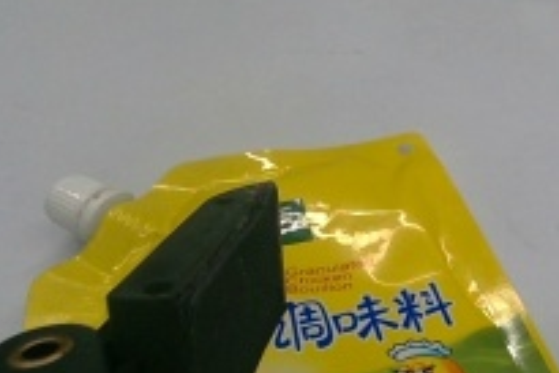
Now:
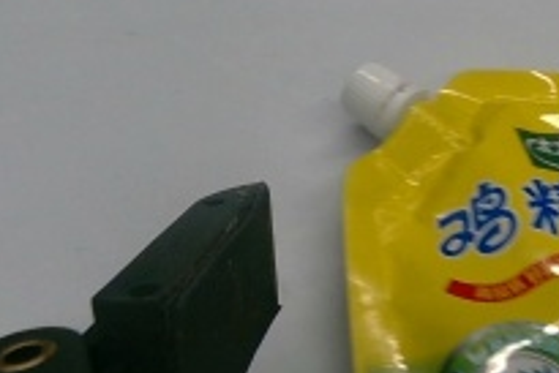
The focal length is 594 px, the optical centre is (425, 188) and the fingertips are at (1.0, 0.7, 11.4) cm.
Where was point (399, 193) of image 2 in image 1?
[92, 294]
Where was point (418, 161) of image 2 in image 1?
[118, 259]
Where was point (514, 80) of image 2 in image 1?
[229, 164]
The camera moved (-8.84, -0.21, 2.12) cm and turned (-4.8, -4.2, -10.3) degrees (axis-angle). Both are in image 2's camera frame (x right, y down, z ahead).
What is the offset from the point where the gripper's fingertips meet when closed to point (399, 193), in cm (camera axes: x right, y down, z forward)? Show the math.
Match in image 1: (92, 294)
Lens distortion: small
Corrected for the turn = (92, 294) rotated by (4.8, 4.2, 10.3) degrees = (141, 186)
Shift in x = 141 - 399 = -258 px
Pixels from centre = 141 - 425 = -284 px
Depth = (focal length * move right - pixels from centre * move ahead) / shift = (594 * (-8.84) - (-284) * 2.12) / (-258) = (-5250.96 - (-602.08)) / (-258) = -4648.88 / (-258) = 18.0 cm
Right of the camera = (x - centre x) * depth / focal length = (399 - 425) * 18.0 / 594 = -0.8 cm
Down from the camera = (y - centre y) * depth / focal length = (193 - 188) * 18.0 / 594 = 0.2 cm
Offset = (right, down, depth) - fingertips = (-0.8, 0.2, 18.0) - (1.0, 0.7, 11.4) = (-1.8, -0.5, 6.6) cm
Between the fingers? no
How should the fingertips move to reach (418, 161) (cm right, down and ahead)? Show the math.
Match in image 1: (118, 259)
Lens distortion: small
Corrected for the turn = (118, 259) rotated by (4.8, 4.2, 10.3) degrees = (169, 158)
Shift in x = 169 - 418 = -249 px
Pixels from centre = 169 - 425 = -256 px
Depth = (focal length * move right - pixels from centre * move ahead) / shift = (594 * (-8.84) - (-256) * 2.12) / (-249) = (-5250.96 - (-542.72)) / (-249) = -4708.24 / (-249) = 18.9 cm
Right of the camera = (x - centre x) * depth / focal length = (418 - 425) * 18.9 / 594 = -0.2 cm
Down from the camera = (y - centre y) * depth / focal length = (161 - 188) * 18.9 / 594 = -0.9 cm
Offset = (right, down, depth) - fingertips = (-0.2, -0.9, 18.9) - (1.0, 0.7, 11.4) = (-1.2, -1.6, 7.5) cm
Between the fingers? no
